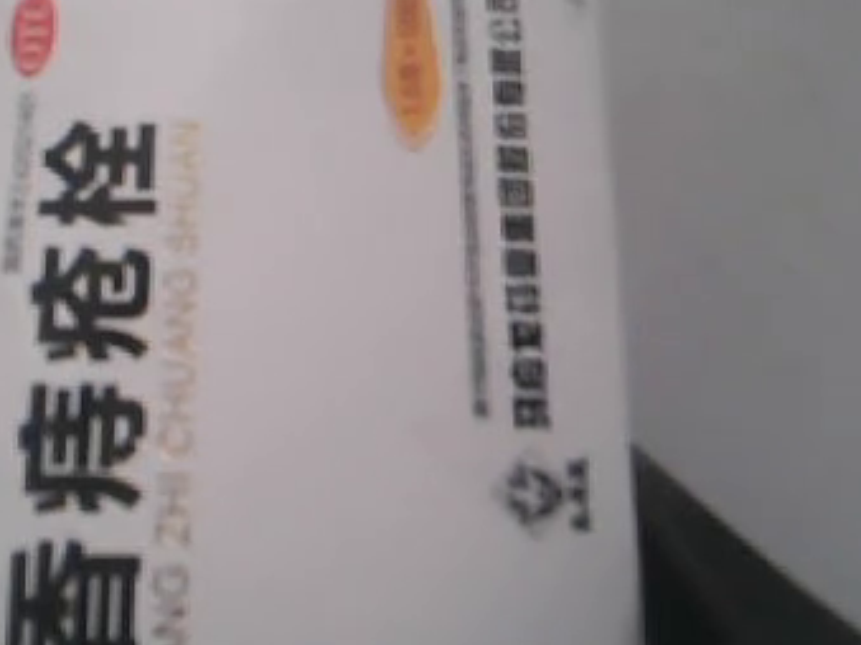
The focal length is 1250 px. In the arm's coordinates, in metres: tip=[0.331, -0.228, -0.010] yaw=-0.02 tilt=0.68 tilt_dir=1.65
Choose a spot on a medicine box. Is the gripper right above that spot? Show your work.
Medicine box: at (295, 410)
Going straight down, the gripper lands at: (307, 531)
Gap right in the picture ~ 0.001 m
Gap up in the picture ~ 0.008 m
Picture right, in the arm's axes = (cos(yaw), sin(yaw)) = (cos(-0.02), sin(-0.02)) = (1.000, -0.020)
Picture up, in the arm's axes = (-sin(yaw), cos(yaw)) = (0.020, 1.000)
Move = gap right * picture right + gap up * picture up = 0.001 * (1.000, -0.020) + 0.008 * (0.020, 1.000) = (0.001, 0.008) m
New position = tip + move = (0.331, -0.228) + (0.001, 0.008) = (0.332, -0.220) m
Length of the move = sqrt(0.001**2 + 0.008**2) = 0.008 m
Lined up (within 0.02 m)? 0.008 < 0.02, so yes
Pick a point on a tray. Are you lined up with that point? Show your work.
Tray: at (854, 153)
Going straight down, the gripper lands at: (307, 531)
Gap right in the picture ~ 0.061 m
Gap up in the picture ~ 0.042 m
Picture right, in the arm's axes = (cos(yaw), sin(yaw)) = (cos(-0.02), sin(-0.02)) = (1.000, -0.020)
Picture up, in the arm's axes = (-sin(yaw), cos(yaw)) = (0.020, 1.000)
Move = gap right * picture right + gap up * picture up = 0.061 * (1.000, -0.020) + 0.042 * (0.020, 1.000) = (0.062, 0.041) m
New position = tip + move = (0.331, -0.228) + (0.062, 0.041) = (0.393, -0.187) m
Length of the move = sqrt(0.062**2 + 0.041**2) = 0.074 m
Lined up (within 0.02 m)? 0.074 >= 0.02, so no
